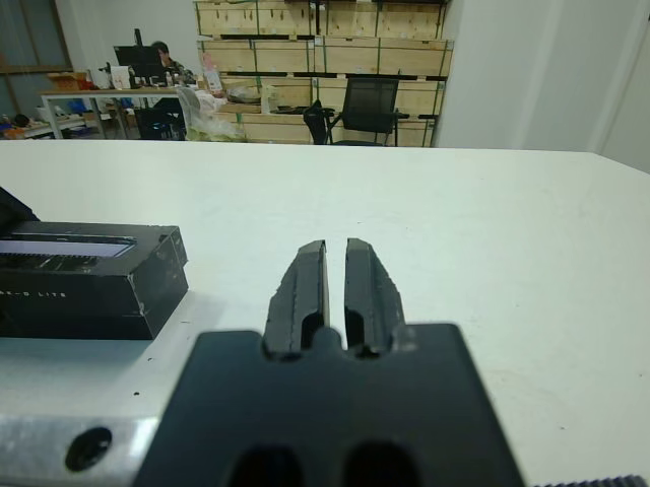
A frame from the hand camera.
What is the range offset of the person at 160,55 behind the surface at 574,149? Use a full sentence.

With the surface at 574,149 set to zero depth, the person at 160,55 sits at 120.0 cm.

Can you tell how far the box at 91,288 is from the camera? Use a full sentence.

The camera sees the box at 91,288 at a depth of 14.8 cm.

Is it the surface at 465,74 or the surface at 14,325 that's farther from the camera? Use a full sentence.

For the surface at 465,74 versus the surface at 14,325, the deeper object is the surface at 465,74.

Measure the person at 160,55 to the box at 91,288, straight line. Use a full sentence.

As the crow flies, the person at 160,55 to the box at 91,288 is 462.0 cm.

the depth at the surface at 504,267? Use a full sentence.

The estimated depth of the surface at 504,267 from the camera is 24.2 cm.

